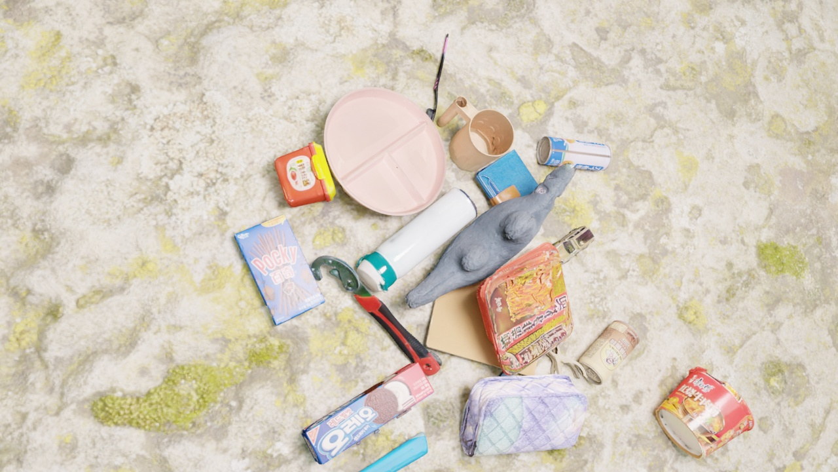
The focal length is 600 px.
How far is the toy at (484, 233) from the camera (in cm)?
100.1
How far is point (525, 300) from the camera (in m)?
0.959
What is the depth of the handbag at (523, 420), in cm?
98.9
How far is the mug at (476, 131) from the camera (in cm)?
104.8
